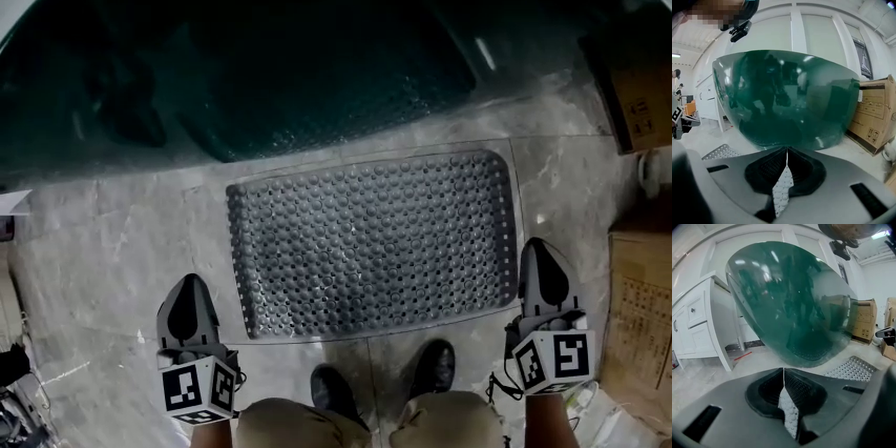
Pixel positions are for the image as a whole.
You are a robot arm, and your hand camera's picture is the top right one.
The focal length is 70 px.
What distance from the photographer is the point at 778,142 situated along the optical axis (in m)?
0.357

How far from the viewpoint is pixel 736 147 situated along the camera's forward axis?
424 mm

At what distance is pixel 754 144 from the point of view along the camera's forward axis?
40.7 cm

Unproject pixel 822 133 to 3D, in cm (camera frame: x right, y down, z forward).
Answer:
(22.1, 12.2, 33.9)

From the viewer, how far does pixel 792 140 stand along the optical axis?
1.139 feet

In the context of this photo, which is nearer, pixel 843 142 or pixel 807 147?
pixel 807 147

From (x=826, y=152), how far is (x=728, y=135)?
95.1cm

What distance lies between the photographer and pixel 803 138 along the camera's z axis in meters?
0.346

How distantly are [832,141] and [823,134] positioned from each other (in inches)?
5.24

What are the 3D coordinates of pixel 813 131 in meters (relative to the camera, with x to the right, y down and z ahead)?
(0.161, 0.108, 0.332)

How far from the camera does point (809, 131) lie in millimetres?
328

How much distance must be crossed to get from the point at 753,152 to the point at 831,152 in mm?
551

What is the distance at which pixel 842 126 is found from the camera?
1.123ft

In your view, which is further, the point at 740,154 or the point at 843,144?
the point at 843,144

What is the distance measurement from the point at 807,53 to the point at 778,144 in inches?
18.50

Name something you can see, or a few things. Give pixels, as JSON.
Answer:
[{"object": "mat", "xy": [723, 151]}]

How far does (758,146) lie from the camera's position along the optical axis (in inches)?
15.98

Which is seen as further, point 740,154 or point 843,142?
point 843,142
